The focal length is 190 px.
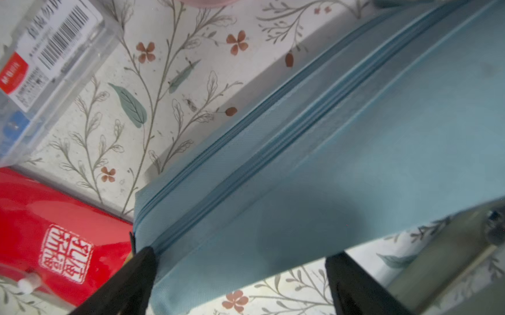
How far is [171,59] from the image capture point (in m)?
0.127

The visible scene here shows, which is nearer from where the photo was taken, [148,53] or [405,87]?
[405,87]

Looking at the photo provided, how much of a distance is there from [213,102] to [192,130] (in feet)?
0.079

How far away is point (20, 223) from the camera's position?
0.140m

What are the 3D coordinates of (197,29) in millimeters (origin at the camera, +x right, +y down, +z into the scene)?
(-36, -80, 124)

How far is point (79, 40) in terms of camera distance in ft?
0.361

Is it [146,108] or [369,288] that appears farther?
[146,108]

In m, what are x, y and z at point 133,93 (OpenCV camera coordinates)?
(-0.084, -0.042, 0.131)

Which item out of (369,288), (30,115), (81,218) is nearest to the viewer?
(369,288)

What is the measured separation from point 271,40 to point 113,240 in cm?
17.5

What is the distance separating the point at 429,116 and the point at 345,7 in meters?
0.091

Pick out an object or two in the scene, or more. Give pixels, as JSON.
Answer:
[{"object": "blue pouch", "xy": [366, 129]}]

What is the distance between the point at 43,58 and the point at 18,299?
7.48 inches

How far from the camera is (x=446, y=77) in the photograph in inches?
2.76

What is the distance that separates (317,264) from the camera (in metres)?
0.152

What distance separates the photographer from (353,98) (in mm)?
80

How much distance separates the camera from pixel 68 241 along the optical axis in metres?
0.142

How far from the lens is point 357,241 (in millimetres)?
80
